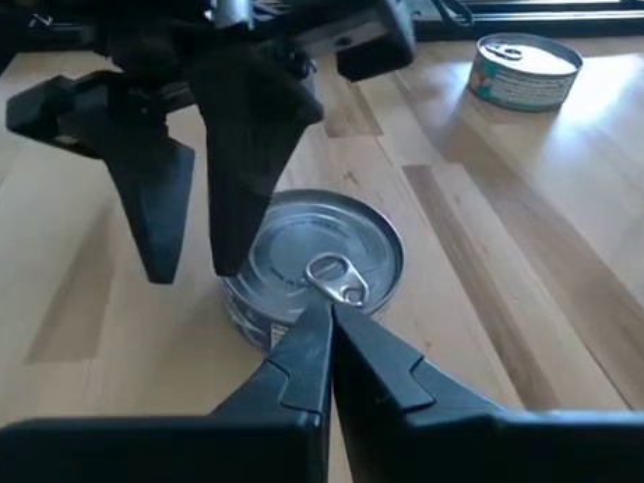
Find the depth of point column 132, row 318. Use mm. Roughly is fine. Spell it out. two hundred eleven millimetres
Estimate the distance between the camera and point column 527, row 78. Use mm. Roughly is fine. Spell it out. three hundred seventy-three millimetres
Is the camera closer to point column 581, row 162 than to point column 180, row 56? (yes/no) no
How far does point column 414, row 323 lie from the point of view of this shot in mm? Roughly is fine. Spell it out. two hundred twenty-four millimetres
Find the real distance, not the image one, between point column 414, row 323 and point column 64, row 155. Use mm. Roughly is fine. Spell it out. two hundred fifty-six millimetres
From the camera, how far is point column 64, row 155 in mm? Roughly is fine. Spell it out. three hundred one millimetres
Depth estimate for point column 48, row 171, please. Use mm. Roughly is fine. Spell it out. two hundred eighty-eight millimetres
